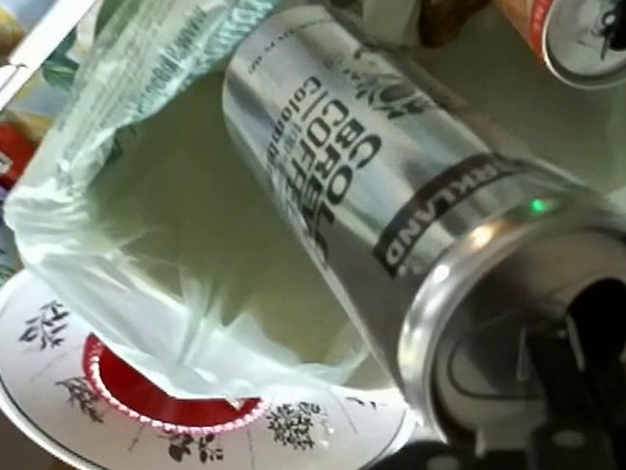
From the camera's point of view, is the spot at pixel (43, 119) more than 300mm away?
Yes

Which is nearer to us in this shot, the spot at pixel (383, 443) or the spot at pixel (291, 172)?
spot at pixel (291, 172)

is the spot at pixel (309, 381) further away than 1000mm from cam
No

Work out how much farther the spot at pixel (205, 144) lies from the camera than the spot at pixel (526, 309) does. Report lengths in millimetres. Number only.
285

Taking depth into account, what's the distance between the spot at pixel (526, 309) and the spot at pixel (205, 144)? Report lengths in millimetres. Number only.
304

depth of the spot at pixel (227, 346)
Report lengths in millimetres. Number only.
406

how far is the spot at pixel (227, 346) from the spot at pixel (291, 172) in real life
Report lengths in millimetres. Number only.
198

